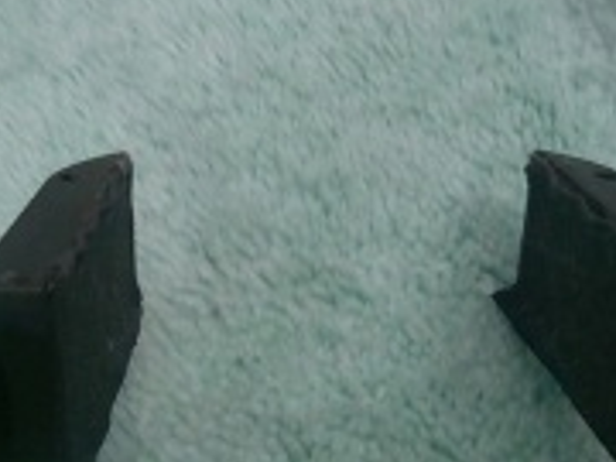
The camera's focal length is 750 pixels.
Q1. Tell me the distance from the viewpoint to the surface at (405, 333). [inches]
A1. 4.4 in

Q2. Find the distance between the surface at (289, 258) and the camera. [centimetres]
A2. 11.7 cm

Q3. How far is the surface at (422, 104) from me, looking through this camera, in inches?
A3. 5.0 in

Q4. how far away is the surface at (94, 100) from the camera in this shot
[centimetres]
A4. 13.3 cm

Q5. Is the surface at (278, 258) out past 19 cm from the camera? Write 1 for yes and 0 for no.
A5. 0

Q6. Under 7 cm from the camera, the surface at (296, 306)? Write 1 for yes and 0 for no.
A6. 0

